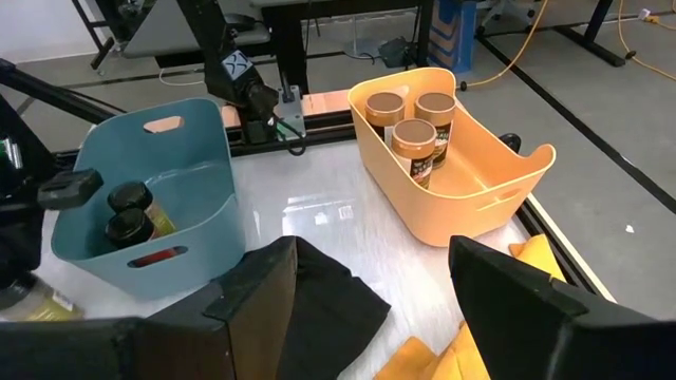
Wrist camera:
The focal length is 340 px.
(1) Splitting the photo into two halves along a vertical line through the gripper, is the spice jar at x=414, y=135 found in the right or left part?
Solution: right
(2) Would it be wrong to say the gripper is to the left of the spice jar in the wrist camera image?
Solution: no
